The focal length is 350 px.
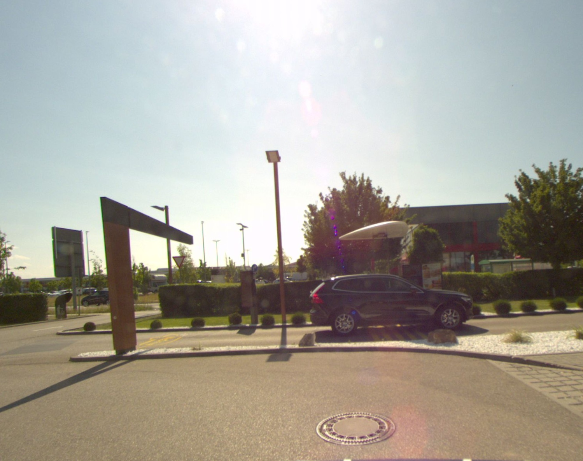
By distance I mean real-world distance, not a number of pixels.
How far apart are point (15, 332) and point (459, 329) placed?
56.6ft

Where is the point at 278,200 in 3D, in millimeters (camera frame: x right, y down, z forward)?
(-289, -1029, 13062)

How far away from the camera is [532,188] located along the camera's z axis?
15.7 m

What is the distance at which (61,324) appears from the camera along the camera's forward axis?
18741mm

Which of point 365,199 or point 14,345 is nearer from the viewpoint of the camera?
point 14,345

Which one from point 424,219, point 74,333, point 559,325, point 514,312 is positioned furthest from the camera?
point 424,219

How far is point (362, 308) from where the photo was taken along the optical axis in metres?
8.76

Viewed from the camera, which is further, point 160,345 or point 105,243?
point 160,345

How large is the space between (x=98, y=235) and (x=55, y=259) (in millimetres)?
23301

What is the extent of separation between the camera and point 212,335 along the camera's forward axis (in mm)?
11737

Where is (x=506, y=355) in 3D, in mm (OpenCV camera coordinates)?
(3891, 2208, 5583)

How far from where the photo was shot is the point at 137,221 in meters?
9.14

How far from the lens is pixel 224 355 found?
24.9 ft

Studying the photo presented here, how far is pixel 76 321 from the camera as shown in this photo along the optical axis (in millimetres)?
19789

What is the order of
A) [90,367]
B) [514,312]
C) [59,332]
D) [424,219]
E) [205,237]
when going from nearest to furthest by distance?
1. [90,367]
2. [514,312]
3. [59,332]
4. [424,219]
5. [205,237]

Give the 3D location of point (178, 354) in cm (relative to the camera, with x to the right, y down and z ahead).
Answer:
(-264, 301, 880)

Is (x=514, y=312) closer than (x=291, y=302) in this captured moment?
Yes

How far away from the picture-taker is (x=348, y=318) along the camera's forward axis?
8.96 meters

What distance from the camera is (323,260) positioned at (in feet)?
53.9

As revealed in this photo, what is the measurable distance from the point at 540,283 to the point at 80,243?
31.1m

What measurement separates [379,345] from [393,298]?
1.43 metres

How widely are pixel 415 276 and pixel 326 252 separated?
466 centimetres

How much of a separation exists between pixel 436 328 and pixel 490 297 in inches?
366
